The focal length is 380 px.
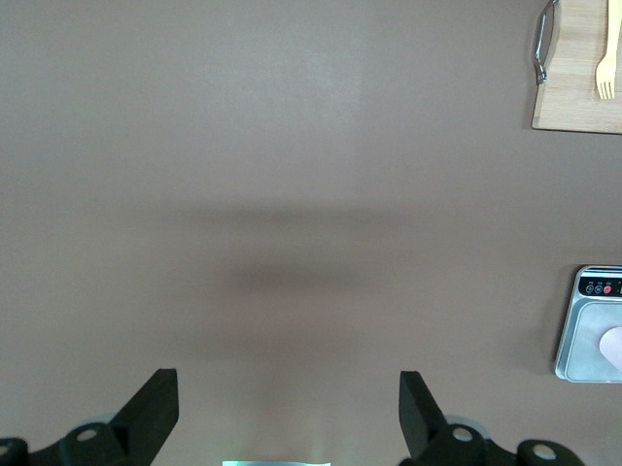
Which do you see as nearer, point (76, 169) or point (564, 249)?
point (76, 169)

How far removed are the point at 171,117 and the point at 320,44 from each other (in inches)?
8.77

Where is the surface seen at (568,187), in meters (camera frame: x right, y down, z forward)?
(0.382, -0.074, 0.562)

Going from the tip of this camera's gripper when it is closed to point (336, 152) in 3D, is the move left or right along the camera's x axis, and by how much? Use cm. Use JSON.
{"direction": "right", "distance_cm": 4.2}

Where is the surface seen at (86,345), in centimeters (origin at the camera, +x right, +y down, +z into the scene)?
(-36.1, 17.2, 59.4)

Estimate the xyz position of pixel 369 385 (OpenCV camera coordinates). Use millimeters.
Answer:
(95, 253, 637)

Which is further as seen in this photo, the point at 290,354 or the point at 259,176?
the point at 290,354

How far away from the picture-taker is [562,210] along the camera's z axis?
22.47 inches

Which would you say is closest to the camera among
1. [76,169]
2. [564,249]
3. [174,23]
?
[174,23]

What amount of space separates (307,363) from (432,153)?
0.384 m

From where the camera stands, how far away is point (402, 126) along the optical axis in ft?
1.730

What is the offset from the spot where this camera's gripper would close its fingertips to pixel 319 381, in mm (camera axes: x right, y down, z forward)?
(19, 179, 466)

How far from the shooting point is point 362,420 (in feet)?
2.150

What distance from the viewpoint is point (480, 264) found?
588 millimetres

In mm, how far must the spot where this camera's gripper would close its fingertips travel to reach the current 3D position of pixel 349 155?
415

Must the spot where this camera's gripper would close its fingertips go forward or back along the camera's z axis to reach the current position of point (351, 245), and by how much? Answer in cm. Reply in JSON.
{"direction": "forward", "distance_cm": 40.5}

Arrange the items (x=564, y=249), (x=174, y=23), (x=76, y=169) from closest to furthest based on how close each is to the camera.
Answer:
(x=174, y=23)
(x=76, y=169)
(x=564, y=249)

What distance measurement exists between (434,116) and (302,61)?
197 mm

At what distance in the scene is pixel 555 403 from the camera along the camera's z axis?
26.17 inches

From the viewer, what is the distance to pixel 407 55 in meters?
0.503

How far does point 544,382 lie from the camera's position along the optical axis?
25.66 inches

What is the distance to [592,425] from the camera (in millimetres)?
682

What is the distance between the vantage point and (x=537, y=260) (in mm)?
591

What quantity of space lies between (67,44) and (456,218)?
0.582 meters

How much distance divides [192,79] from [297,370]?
0.469m

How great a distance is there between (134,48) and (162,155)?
0.140 meters

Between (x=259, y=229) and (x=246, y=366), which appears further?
(x=246, y=366)
